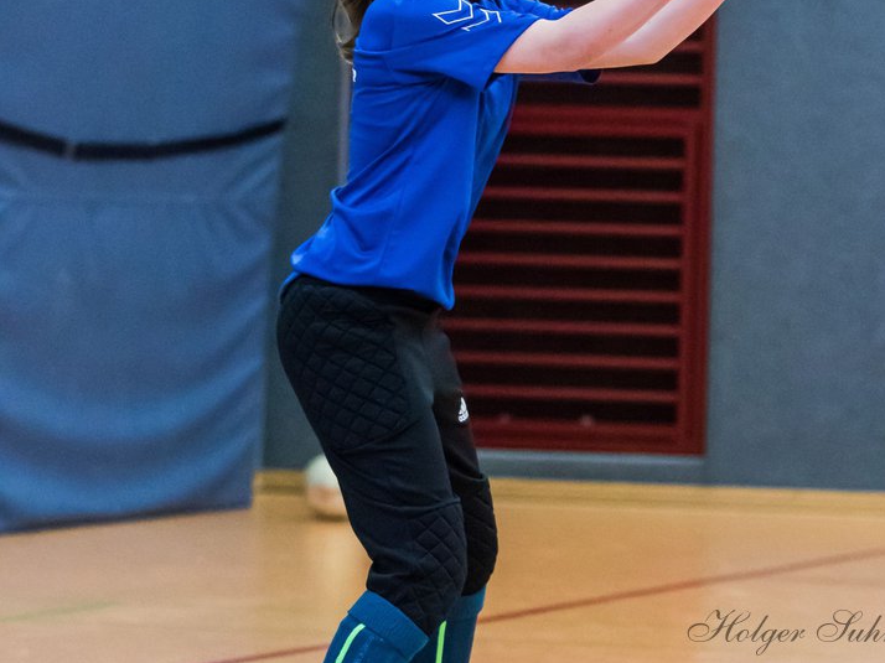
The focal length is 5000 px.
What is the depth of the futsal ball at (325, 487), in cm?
1873.4
